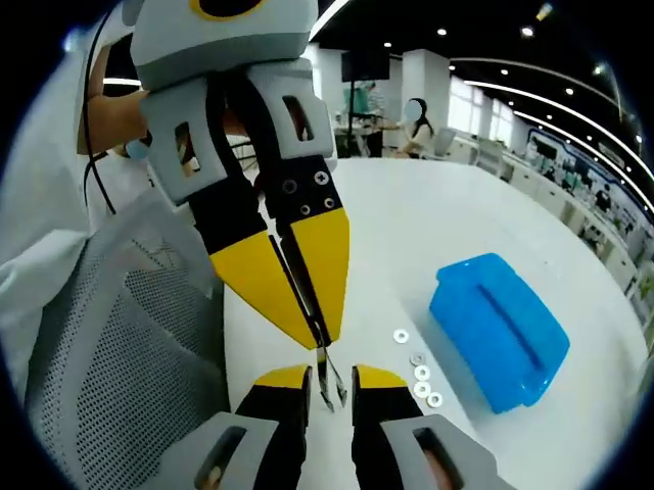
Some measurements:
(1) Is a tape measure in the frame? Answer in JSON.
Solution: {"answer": false}
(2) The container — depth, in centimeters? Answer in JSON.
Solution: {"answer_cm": 19.3}
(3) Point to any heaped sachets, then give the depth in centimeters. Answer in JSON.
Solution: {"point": null, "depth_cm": null}
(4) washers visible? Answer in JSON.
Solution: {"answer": true}
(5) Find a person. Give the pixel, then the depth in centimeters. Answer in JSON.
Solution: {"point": [413, 111], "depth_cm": 161.9}
